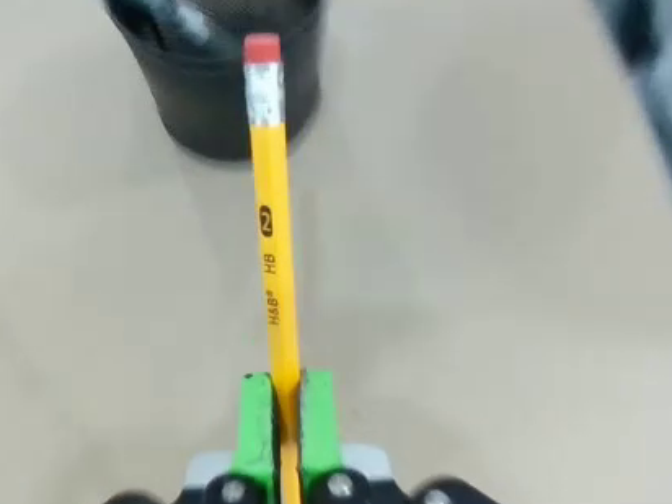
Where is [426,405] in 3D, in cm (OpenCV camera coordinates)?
(4.2, 7.0, 26.3)

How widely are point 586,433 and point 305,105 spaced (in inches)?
8.13

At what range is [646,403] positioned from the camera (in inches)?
10.70

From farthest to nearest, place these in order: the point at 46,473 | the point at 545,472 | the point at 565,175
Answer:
1. the point at 565,175
2. the point at 545,472
3. the point at 46,473

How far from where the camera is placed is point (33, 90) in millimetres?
274

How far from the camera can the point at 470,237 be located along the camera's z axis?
10.96 inches

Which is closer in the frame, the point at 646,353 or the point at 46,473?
the point at 46,473

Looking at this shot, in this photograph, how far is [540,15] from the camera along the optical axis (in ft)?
0.997

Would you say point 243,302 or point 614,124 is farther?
point 614,124

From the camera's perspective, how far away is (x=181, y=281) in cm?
26.4

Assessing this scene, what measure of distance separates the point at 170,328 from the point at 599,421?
0.701ft

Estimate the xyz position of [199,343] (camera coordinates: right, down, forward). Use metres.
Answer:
(-0.061, 0.041, 0.259)

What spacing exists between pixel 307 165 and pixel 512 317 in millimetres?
121

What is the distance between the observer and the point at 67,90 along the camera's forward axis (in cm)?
27.5

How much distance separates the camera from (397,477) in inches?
10.08

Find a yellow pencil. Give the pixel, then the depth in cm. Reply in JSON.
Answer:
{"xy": [273, 212], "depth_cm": 11.8}

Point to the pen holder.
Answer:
[222, 17]

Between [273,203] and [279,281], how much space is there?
0.018 metres

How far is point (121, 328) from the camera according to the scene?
257mm
